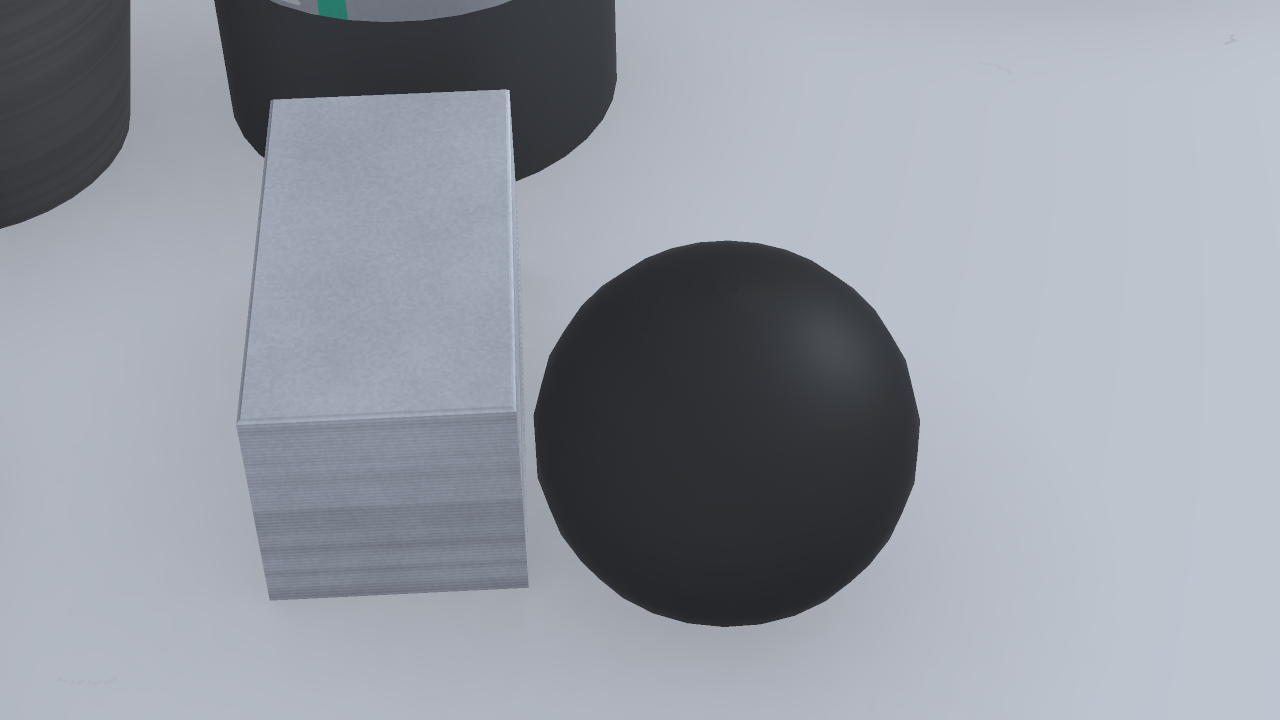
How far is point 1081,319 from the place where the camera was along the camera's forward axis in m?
0.393

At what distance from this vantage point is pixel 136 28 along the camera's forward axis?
46.0cm

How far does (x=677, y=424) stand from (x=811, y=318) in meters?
0.025

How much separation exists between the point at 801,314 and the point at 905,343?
0.079 m

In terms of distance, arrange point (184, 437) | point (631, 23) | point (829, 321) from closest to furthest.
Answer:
point (829, 321), point (184, 437), point (631, 23)

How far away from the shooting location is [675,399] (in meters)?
0.307

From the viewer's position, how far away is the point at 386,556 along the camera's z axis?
342mm

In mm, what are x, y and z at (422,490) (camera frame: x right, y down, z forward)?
(-32, 19, 333)

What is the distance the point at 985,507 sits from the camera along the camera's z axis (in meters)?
0.361

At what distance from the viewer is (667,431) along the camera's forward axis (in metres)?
0.307

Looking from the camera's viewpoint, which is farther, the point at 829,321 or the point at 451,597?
the point at 451,597

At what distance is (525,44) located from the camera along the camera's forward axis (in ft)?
1.325

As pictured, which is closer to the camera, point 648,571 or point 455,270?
point 648,571

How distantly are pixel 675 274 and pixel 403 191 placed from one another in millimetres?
60

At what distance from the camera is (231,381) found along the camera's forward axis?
384 millimetres

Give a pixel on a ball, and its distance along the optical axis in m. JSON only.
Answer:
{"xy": [726, 434], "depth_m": 0.305}

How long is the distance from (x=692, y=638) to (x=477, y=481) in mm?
41

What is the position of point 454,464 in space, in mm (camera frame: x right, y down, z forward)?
(-27, 15, 330)
